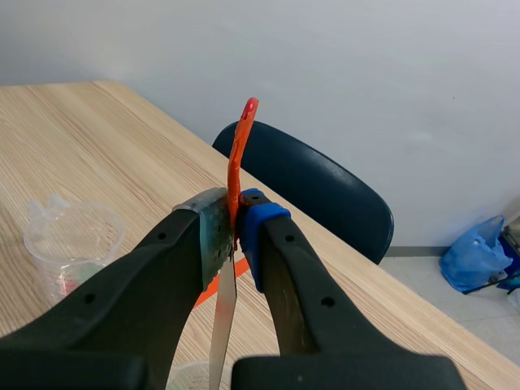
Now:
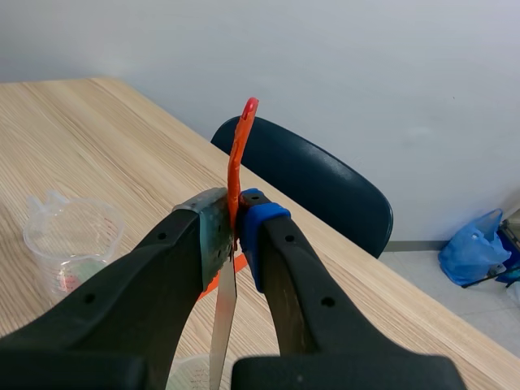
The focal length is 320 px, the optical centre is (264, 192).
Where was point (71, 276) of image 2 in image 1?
[70, 280]
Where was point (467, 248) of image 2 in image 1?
[468, 254]
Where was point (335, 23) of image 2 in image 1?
[337, 28]
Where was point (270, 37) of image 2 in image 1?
[272, 42]
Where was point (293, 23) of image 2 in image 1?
[296, 28]
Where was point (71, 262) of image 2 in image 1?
[71, 265]
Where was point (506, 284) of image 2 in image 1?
[507, 291]
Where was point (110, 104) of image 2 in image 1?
[113, 107]
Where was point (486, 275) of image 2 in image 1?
[487, 282]
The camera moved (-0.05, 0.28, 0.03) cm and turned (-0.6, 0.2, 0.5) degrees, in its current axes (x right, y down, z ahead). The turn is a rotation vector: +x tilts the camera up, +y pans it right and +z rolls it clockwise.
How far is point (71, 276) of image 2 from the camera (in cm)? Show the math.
In image 1: (70, 280)
Lens distortion: small
With the camera's turn undone = (70, 280) rotated by (0.6, -0.2, -0.5) degrees = (70, 278)
Disparity in y = 278 - 276 = 2 px, too small to triangulate
Depth ≈ 37.1 cm
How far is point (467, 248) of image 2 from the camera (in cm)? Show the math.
In image 1: (468, 254)
Lens distortion: small
With the camera's turn undone = (468, 254) rotated by (0.6, -0.2, -0.5) degrees = (467, 249)
Disparity in y = 249 - 248 = 1 px, too small to triangulate
Depth ≈ 166.6 cm
